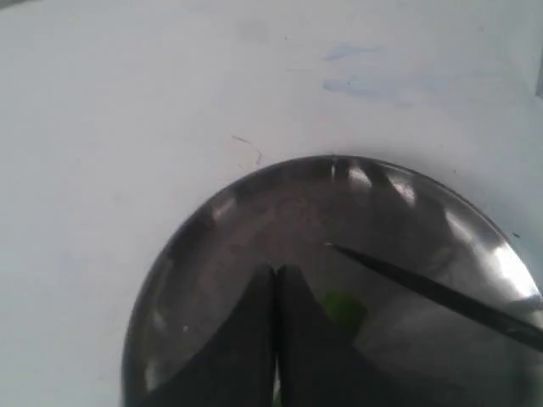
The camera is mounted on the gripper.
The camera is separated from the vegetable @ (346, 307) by 28.2cm.
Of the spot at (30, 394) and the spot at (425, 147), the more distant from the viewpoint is the spot at (425, 147).
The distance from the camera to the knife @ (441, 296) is 28.7cm.
